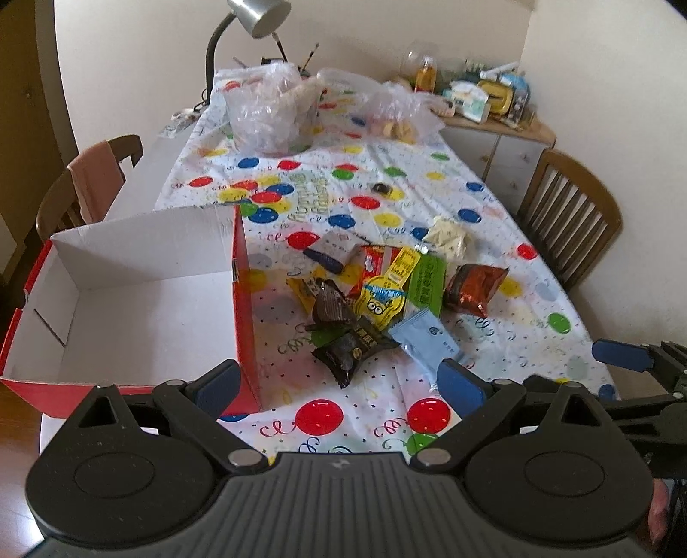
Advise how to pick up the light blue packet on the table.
Pinch it gently by an edge.
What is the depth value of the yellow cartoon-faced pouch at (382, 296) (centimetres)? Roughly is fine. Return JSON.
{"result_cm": 36}
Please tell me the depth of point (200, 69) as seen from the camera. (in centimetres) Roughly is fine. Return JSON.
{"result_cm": 78}
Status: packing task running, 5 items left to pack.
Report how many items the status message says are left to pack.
There are 5 items left to pack.
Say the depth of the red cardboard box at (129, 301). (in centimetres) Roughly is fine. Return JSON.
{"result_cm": 35}
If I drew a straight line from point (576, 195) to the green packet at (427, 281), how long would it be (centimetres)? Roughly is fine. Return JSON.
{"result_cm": 92}
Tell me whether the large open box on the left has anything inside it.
No, the box looks empty.
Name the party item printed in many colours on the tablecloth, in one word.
Balloons
